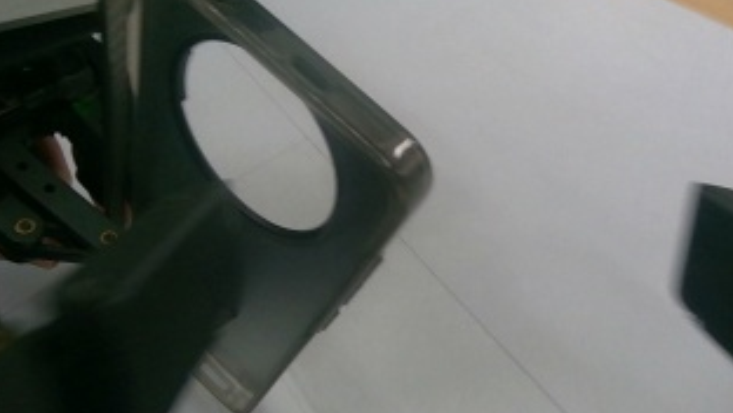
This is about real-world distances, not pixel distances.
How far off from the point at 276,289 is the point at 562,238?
190mm

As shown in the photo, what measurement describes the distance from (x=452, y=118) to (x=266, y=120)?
0.435 ft

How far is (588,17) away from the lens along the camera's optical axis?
0.387m

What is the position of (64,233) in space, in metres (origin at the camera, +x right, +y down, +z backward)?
(-0.094, 0.008, -0.167)

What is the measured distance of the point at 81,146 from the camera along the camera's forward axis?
0.185m

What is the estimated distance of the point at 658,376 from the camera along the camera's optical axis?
230 millimetres

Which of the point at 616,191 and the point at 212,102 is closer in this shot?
the point at 616,191

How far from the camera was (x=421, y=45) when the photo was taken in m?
0.393

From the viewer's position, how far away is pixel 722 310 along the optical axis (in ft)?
0.251

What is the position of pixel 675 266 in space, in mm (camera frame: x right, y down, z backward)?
(164, 32, -259)

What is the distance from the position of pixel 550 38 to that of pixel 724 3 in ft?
0.575

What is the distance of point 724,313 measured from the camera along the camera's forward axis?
0.076 metres

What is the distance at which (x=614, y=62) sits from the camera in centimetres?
35.4

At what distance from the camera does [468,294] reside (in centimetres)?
27.0

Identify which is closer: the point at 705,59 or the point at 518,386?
the point at 518,386

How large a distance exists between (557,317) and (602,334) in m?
0.022

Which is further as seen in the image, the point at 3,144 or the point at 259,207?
the point at 259,207

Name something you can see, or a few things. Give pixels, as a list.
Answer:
- case (261, 238)
